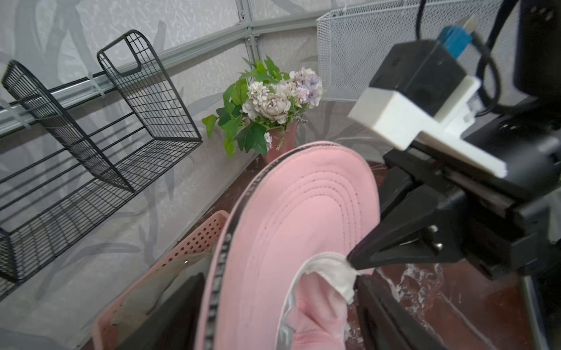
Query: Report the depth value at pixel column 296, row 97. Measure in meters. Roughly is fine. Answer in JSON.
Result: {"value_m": 0.41}
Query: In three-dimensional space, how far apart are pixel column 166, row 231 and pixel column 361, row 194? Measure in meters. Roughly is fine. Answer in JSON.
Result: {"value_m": 0.58}
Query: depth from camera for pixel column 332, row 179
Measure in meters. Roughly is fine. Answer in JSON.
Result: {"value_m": 0.12}
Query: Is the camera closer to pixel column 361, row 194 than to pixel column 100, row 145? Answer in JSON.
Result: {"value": true}
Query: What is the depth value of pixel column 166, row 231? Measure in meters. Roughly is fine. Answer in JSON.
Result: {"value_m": 0.56}
